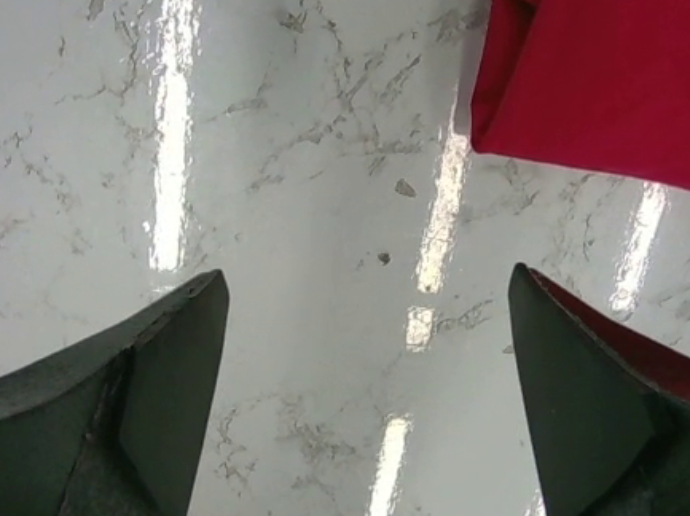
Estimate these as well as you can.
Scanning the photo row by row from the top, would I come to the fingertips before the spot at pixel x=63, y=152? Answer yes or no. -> no
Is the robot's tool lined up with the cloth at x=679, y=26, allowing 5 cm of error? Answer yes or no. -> no
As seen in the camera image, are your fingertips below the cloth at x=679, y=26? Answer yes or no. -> yes
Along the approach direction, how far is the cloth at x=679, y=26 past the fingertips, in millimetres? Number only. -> 121
